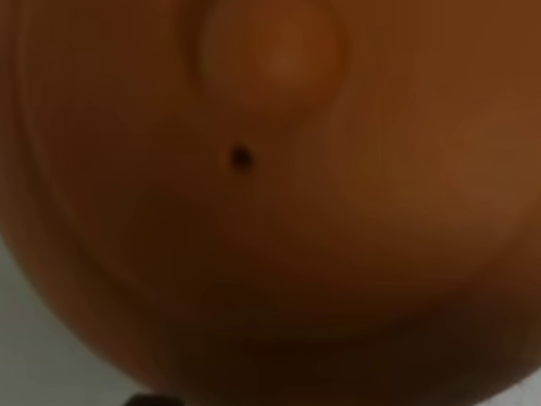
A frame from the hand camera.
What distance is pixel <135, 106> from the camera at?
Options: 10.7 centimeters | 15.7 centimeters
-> 10.7 centimeters
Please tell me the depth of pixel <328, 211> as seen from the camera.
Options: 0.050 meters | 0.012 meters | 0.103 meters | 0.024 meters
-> 0.103 meters
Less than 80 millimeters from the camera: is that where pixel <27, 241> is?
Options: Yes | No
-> No
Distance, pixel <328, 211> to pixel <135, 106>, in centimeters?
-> 2.1 centimeters
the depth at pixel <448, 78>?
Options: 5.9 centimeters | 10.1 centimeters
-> 10.1 centimeters
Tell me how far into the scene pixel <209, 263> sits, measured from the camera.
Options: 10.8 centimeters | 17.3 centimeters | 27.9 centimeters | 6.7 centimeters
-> 10.8 centimeters
